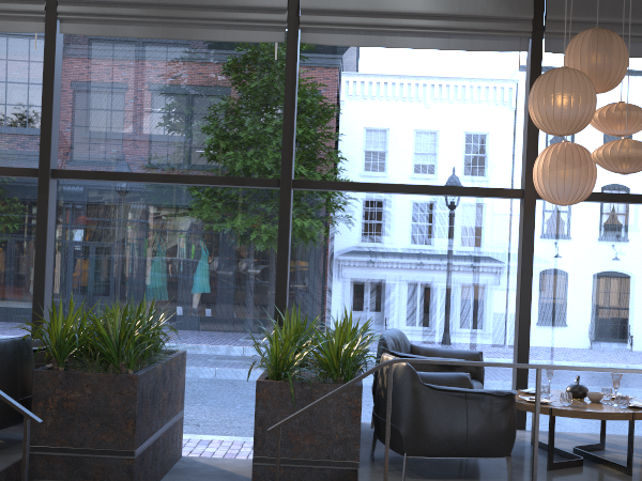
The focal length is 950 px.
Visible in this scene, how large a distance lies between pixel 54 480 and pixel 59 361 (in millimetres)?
811

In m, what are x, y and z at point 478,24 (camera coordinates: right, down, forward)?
(1.33, -1.82, 8.03)

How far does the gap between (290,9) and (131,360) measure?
11.3ft

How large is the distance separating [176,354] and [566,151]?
11.3 ft

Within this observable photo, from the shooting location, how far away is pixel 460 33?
805 cm

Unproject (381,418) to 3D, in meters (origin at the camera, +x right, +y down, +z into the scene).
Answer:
(0.39, 1.16, 6.16)

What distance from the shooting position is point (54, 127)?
8.19m

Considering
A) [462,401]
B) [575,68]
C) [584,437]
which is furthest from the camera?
[584,437]

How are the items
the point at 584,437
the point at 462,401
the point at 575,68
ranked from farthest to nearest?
the point at 584,437 > the point at 575,68 > the point at 462,401

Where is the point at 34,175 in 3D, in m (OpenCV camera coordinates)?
(-2.45, -0.55, 8.18)

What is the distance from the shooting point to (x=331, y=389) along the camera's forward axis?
20.3ft

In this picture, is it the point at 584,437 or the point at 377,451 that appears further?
the point at 584,437

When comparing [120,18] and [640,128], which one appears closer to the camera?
[640,128]

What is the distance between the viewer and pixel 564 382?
17906 millimetres

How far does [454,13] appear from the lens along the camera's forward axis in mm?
7997

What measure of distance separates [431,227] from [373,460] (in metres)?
19.0

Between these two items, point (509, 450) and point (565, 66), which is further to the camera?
point (565, 66)

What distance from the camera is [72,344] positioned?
639 centimetres

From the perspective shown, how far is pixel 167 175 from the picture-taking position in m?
8.15

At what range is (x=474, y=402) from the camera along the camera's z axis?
5.87 meters

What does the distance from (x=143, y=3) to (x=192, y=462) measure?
3874 mm

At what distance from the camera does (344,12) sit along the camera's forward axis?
8060 mm

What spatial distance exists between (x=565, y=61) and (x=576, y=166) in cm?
80
